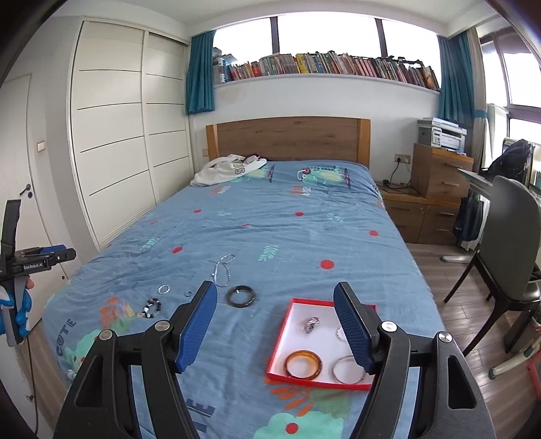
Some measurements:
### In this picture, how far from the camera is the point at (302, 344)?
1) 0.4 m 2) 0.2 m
1)

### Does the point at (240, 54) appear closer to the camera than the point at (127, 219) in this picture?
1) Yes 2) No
2)

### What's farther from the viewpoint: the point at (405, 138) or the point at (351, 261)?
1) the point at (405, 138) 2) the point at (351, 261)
1)

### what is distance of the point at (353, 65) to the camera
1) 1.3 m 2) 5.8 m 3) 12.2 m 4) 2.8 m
1)

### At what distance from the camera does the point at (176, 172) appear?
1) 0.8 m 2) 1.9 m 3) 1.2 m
2)

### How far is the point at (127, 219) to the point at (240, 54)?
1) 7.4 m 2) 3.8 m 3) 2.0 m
3)

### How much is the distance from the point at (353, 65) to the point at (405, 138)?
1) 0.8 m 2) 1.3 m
1)

